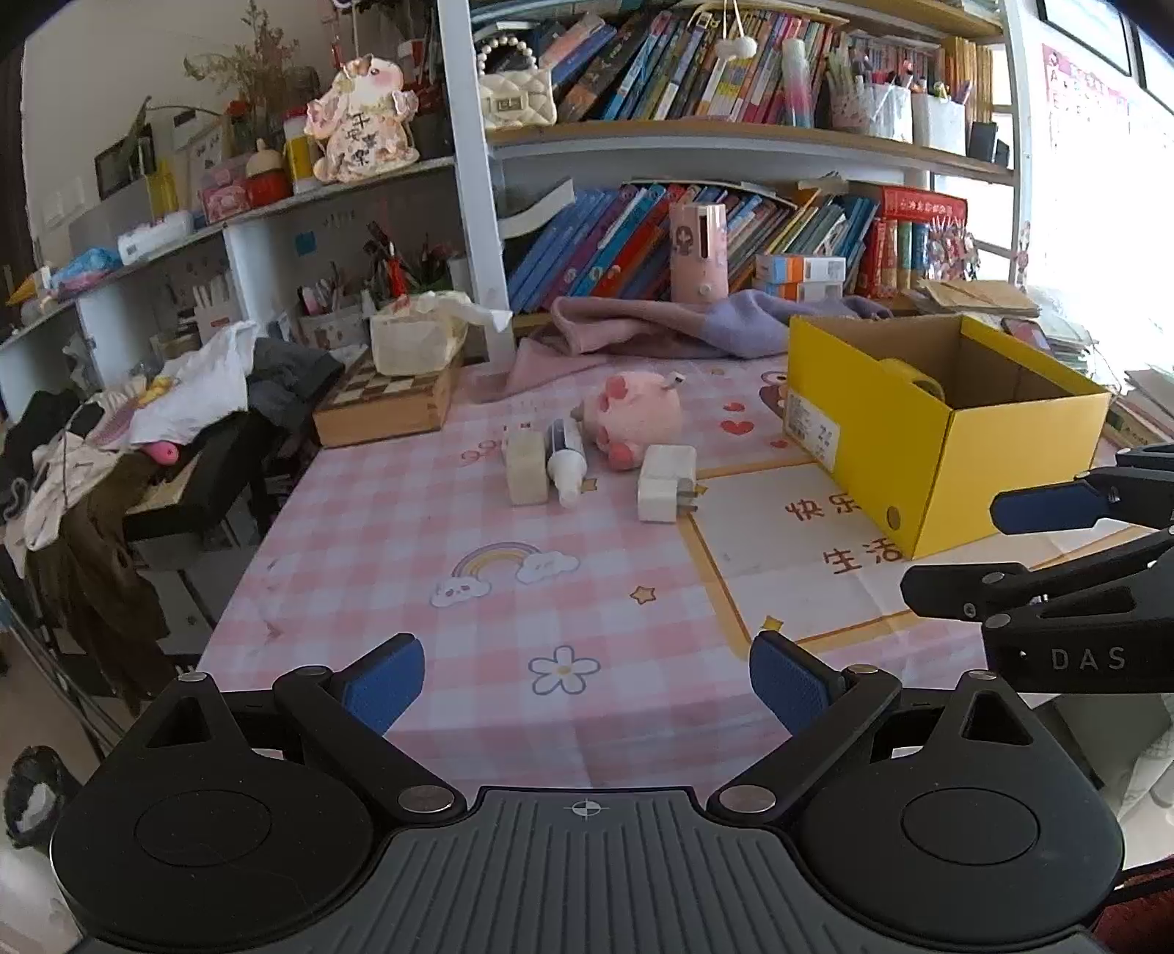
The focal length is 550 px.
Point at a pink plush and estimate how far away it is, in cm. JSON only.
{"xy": [633, 412], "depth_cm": 45.6}
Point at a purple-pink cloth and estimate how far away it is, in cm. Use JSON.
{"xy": [743, 326], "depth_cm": 66.9}
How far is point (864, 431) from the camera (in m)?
0.38
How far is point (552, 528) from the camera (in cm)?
42.0
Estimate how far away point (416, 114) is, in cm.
62.0
